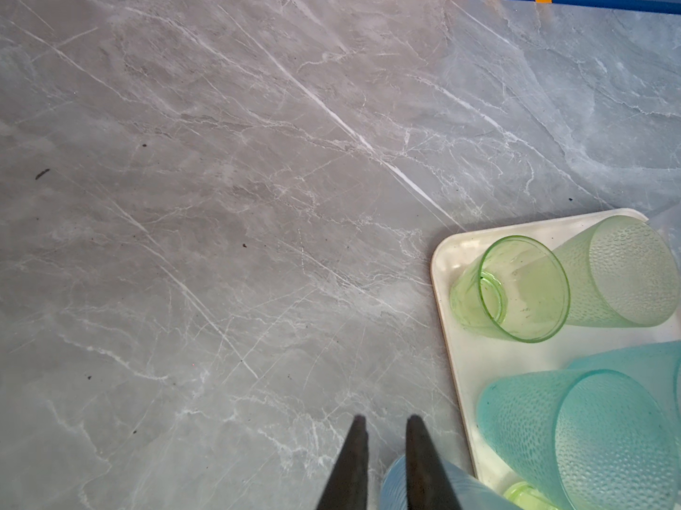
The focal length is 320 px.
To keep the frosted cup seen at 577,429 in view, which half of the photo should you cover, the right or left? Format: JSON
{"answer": "left"}
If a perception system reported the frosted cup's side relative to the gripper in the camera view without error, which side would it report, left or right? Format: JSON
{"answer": "right"}
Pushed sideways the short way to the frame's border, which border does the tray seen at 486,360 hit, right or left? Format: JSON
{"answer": "right"}
